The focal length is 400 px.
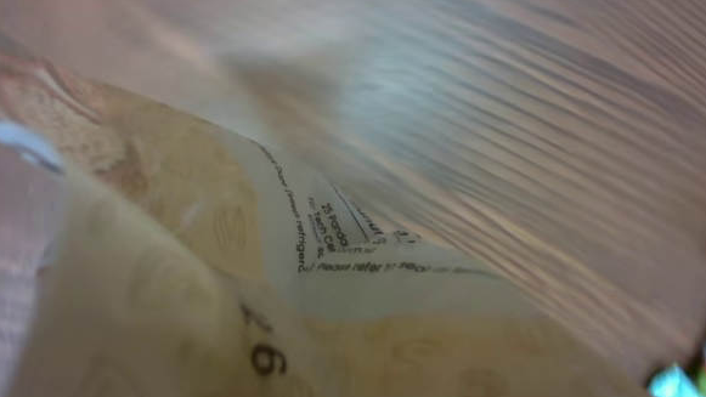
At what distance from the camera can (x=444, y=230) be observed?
248 mm

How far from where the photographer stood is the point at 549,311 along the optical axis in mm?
270

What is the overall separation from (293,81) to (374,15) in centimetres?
5.8

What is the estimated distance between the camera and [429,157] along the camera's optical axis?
0.24m

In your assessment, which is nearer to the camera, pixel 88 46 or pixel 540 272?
pixel 88 46

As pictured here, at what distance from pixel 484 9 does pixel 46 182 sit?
26.5cm

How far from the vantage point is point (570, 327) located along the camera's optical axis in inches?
10.81

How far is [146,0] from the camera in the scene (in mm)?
203

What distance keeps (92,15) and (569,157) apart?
282 millimetres

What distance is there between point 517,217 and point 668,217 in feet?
0.35

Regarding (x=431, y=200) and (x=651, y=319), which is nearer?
(x=431, y=200)

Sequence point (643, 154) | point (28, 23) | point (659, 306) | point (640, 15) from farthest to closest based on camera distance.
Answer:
point (659, 306) → point (643, 154) → point (640, 15) → point (28, 23)

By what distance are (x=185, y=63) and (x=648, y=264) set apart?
12.60 inches

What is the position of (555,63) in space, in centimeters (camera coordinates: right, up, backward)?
(11.9, 7.9, -23.0)

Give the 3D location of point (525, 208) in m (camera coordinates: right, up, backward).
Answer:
(0.109, -0.006, -0.250)

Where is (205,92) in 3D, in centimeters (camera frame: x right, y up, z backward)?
(-8.1, 5.8, -21.6)

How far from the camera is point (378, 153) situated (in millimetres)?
233

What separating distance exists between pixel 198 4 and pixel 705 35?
294 millimetres

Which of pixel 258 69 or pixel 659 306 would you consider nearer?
pixel 258 69

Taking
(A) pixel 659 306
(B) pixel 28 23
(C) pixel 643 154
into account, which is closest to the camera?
(B) pixel 28 23

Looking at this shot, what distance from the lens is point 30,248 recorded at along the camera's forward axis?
0.748 ft

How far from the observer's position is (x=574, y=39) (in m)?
0.23

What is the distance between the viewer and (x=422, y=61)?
0.731 feet
